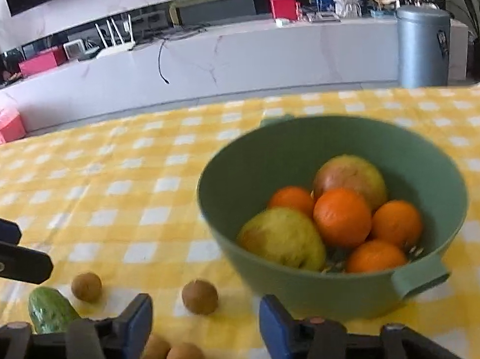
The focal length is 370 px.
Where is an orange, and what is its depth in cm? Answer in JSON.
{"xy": [342, 213], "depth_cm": 24.3}
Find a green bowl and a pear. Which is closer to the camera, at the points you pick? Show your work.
Green bowl: pixel (276, 155), depth ≈ 32.4 cm
Pear: pixel (281, 235), depth ≈ 23.8 cm
Compare the depths: 23.8 < 32.4
Answer: pear
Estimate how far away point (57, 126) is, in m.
1.896
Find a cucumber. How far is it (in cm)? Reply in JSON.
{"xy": [52, 313], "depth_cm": 25.2}
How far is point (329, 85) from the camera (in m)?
1.605
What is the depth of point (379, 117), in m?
0.458
